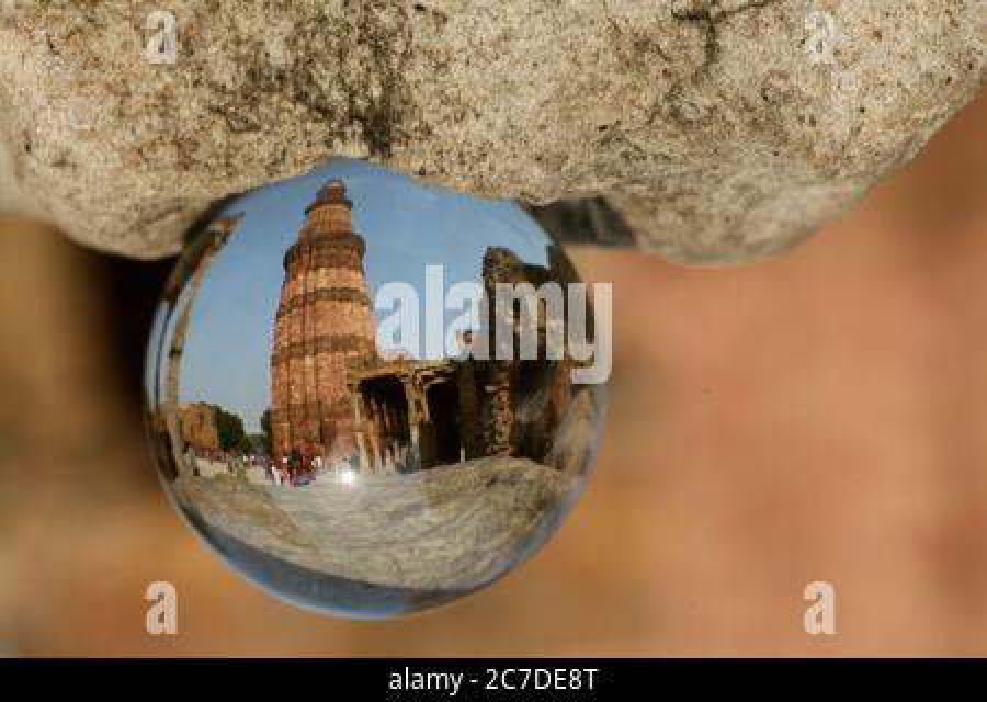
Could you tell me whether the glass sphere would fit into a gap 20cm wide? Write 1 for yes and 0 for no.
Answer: 1
